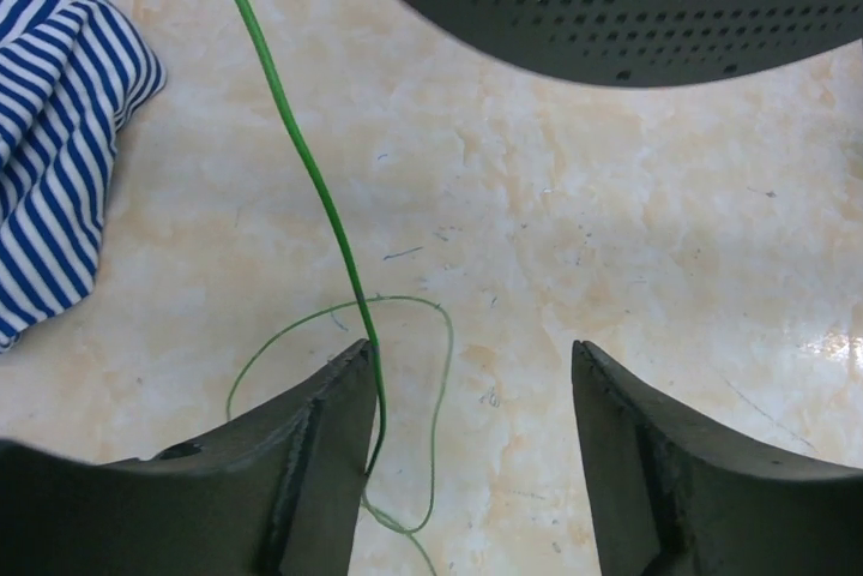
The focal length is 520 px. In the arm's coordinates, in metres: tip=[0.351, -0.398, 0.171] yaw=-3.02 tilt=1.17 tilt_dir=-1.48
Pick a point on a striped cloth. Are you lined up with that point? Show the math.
Striped cloth: pixel (58, 65)
Where the gripper would land if it went straight down: (456, 402)
Error right in the picture: about -0.217 m
Error up in the picture: about 0.169 m
Picture right, in the arm's axes = (cos(yaw), sin(yaw)) = (cos(-3.02), sin(-3.02)) = (-0.993, -0.121)
Picture up, in the arm's axes = (-sin(yaw), cos(yaw)) = (0.121, -0.993)
Move = error right * picture right + error up * picture up = -0.217 * (-0.993, -0.121) + 0.169 * (0.121, -0.993) = (0.236, -0.142) m
Goal = tip + move = (0.351, -0.398) + (0.236, -0.142) = (0.587, -0.540) m
Length of the move = sqrt(0.236^2 + (-0.142)^2) = 0.275 m
Lined up (within 0.02 m)? 0.275 >= 0.02, so no
